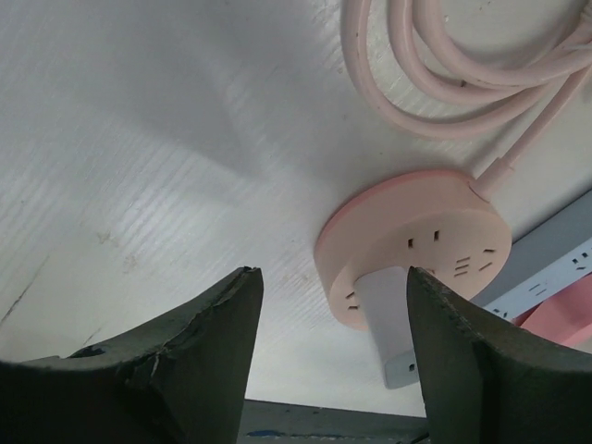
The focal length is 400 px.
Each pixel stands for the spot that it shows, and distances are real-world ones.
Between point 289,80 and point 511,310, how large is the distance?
220mm

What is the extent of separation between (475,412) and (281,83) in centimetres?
12.0

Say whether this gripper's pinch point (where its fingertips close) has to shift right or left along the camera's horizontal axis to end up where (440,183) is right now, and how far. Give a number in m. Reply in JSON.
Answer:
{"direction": "right", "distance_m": 0.055}

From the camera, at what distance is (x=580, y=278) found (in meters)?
0.274

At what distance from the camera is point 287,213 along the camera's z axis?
0.196m

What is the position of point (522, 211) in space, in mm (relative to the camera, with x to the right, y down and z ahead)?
(135, -7, 237)

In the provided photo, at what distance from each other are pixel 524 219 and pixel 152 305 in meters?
0.219

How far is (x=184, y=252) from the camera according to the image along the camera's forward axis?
7.94 inches

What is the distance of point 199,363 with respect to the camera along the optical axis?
0.296 feet

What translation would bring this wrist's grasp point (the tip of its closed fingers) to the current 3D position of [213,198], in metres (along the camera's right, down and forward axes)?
(-0.048, -0.024, 0.032)

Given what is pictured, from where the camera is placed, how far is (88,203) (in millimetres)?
172

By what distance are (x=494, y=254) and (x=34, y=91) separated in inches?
8.22

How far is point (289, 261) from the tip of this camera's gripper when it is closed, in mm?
74

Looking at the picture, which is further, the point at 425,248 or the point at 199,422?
the point at 425,248

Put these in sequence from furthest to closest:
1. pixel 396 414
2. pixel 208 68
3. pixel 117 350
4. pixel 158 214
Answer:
pixel 396 414 > pixel 158 214 > pixel 208 68 > pixel 117 350

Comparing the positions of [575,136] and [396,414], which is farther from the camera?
[396,414]

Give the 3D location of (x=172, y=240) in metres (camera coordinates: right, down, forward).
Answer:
(-0.055, 0.007, 0.194)

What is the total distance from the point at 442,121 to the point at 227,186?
0.099 metres

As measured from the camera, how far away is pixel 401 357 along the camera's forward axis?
17.6 cm

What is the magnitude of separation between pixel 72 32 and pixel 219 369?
0.106m

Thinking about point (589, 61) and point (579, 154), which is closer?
point (589, 61)

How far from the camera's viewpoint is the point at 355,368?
0.343 m

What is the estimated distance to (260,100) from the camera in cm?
15.3

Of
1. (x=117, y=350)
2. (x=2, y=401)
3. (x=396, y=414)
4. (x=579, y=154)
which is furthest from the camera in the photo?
(x=396, y=414)

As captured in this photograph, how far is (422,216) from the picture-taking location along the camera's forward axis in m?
0.181

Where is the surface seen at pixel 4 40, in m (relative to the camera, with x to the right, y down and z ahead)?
(-0.083, -0.052, 0.129)

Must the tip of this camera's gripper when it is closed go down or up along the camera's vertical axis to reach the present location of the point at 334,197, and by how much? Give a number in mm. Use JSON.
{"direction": "up", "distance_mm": 26}
